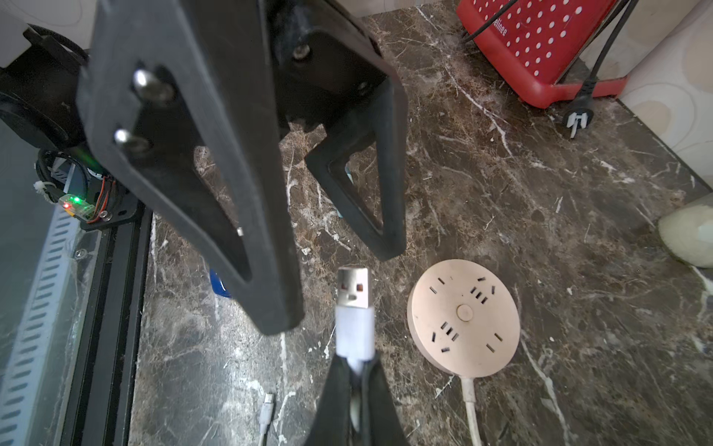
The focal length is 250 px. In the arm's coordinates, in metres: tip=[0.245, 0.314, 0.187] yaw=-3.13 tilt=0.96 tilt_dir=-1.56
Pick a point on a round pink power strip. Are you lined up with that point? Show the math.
Round pink power strip: at (462, 316)
Where the gripper would land if lowered vertically: (356, 365)
Offset right in the picture ≈ 0.101 m
Offset up in the picture ≈ 0.040 m
Picture right, in the arm's axes = (cos(yaw), sin(yaw)) = (cos(-3.13), sin(-3.13)) = (-1.000, -0.012)
Picture up, in the arm's axes = (-sin(yaw), cos(yaw)) = (0.012, -1.000)
Move = offset right × picture right + offset up × picture up = 0.101 × (-1.000, -0.012) + 0.040 × (0.012, -1.000) = (-0.101, -0.041) m
New position = tip + move = (0.245, 0.314) + (-0.101, -0.041) = (0.144, 0.273) m
Length of the move = √((-0.101)² + (-0.041)²) = 0.109 m
Lined up (within 0.02 m)? 0.109 ≥ 0.02, so no
